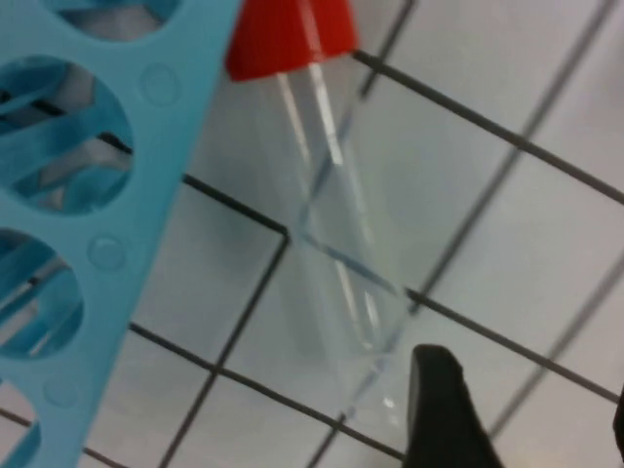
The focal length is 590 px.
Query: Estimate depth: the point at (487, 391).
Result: roughly 18.3 cm
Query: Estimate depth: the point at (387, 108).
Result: roughly 16.0 cm
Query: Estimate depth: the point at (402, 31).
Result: roughly 15.5 cm
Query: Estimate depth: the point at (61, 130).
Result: roughly 12.5 cm
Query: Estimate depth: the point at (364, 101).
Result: roughly 16.0 cm
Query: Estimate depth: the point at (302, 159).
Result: roughly 16.6 cm
